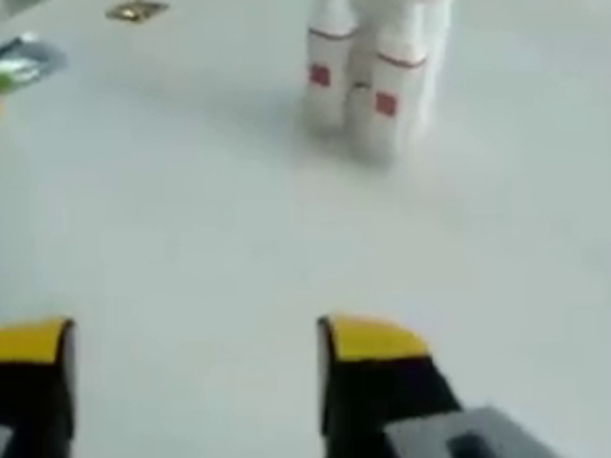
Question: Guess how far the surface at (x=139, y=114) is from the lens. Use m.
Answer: Around 0.319 metres.

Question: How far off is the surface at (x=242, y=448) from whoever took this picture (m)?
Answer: Around 0.174 metres.

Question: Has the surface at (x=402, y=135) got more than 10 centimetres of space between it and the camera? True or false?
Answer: True.

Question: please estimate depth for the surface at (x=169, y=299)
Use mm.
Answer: Around 218 millimetres.

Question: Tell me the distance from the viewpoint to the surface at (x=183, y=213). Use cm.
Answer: Around 25.8 centimetres.

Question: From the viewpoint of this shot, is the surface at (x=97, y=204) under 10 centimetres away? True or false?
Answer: False.

